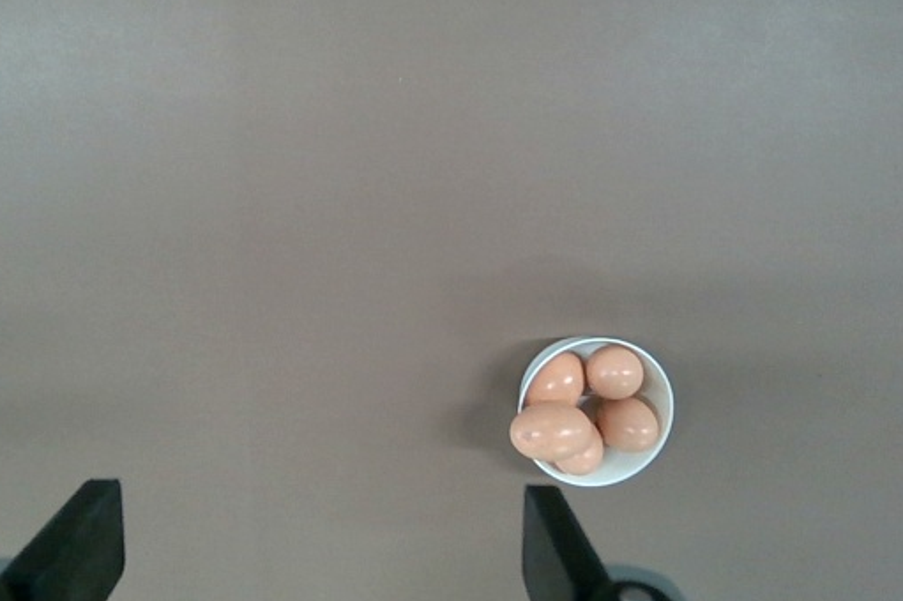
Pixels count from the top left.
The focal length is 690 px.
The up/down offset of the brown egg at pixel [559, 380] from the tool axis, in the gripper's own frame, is 0.080 metres down.
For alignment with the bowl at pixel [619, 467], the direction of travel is right.
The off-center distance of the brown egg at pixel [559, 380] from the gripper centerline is 0.154 metres to the right.
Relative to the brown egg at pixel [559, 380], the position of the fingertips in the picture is lower.
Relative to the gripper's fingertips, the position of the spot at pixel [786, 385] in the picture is higher.
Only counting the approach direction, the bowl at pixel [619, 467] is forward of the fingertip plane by 0.348 metres.
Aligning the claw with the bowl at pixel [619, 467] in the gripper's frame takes 0.205 metres to the right and 0.151 metres down.
